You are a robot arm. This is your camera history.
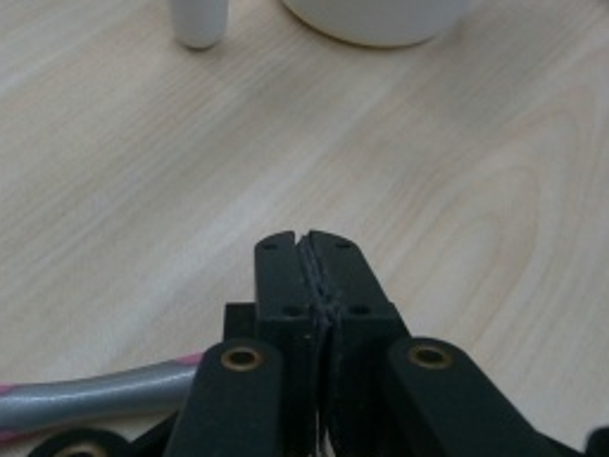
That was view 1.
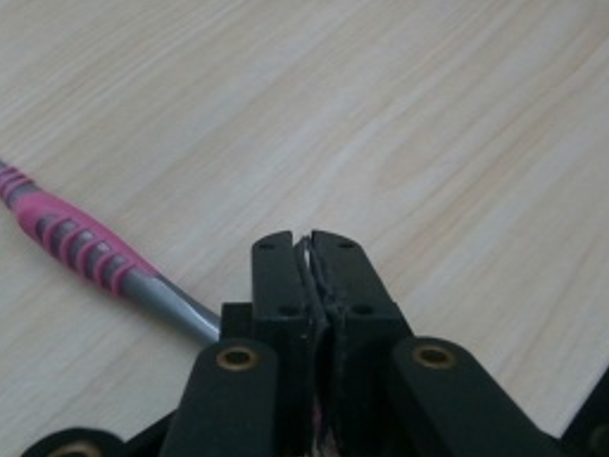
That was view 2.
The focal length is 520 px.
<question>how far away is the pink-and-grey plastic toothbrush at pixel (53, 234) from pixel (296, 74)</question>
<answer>8 cm</answer>
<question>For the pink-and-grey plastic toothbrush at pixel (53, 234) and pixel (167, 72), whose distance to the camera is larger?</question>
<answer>Pixel (167, 72)</answer>
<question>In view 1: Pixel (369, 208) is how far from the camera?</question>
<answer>14 cm</answer>
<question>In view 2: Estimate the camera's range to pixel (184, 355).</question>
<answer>11 cm</answer>
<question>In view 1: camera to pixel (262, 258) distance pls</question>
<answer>9 cm</answer>
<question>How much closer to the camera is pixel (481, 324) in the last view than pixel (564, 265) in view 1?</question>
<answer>2 cm</answer>
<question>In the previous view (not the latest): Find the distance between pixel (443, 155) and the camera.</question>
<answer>15 cm</answer>
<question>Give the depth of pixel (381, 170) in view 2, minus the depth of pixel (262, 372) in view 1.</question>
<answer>7 cm</answer>
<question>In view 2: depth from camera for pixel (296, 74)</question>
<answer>15 cm</answer>
